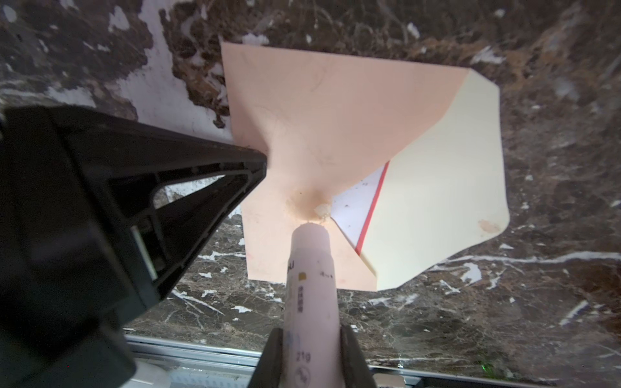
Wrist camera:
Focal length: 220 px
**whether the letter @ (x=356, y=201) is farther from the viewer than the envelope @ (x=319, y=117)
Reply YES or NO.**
YES

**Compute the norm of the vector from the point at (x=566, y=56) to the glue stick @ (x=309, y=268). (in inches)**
About 6 inches

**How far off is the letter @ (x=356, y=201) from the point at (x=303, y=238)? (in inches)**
About 2 inches

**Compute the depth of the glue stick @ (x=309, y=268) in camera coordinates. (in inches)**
About 4 inches

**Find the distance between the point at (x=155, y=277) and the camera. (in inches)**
About 3 inches

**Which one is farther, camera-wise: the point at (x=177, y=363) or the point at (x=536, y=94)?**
The point at (x=177, y=363)

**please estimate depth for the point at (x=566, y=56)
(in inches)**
About 4 inches

